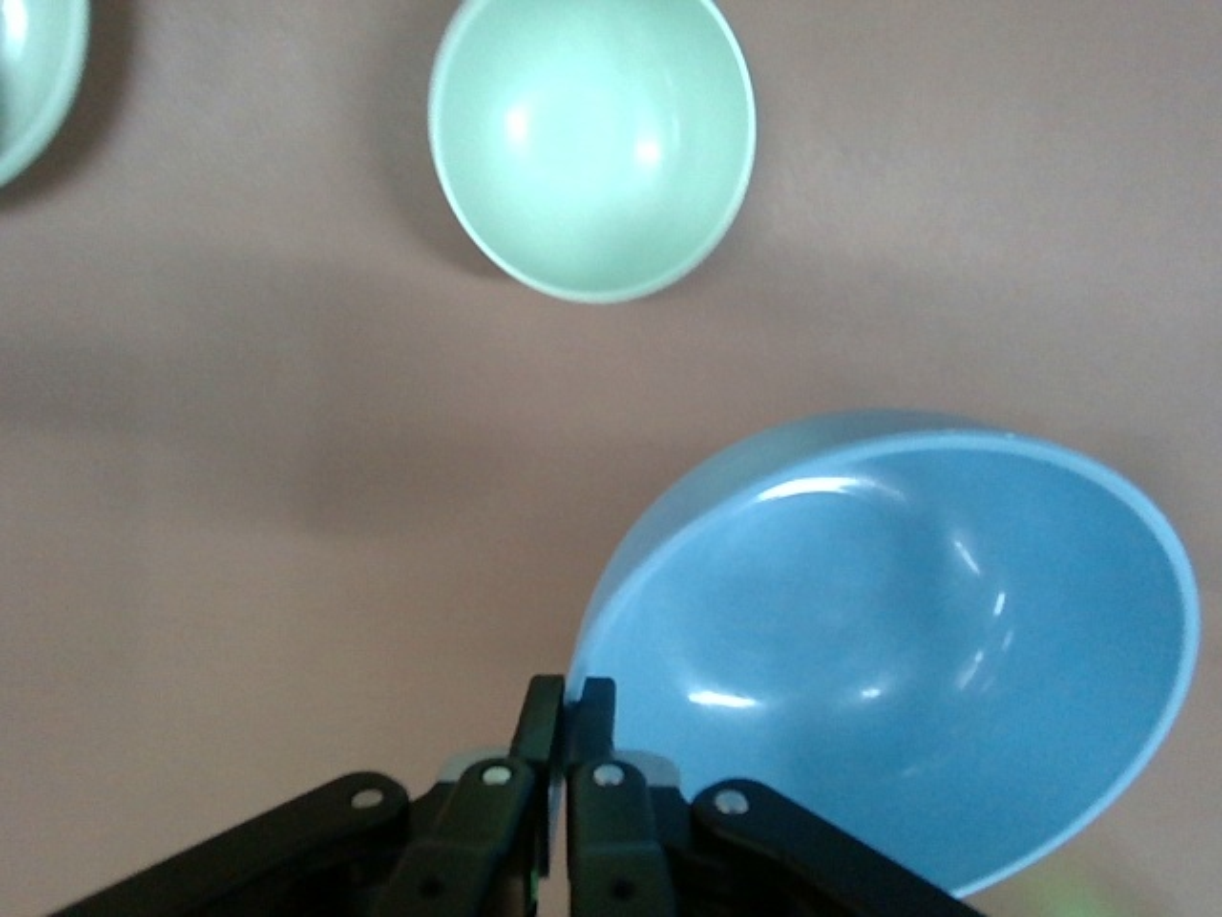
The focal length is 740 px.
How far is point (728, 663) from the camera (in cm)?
20.5
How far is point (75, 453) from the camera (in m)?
0.36
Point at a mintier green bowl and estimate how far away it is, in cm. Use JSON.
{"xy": [592, 144], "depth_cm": 34.6}
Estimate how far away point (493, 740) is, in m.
0.47
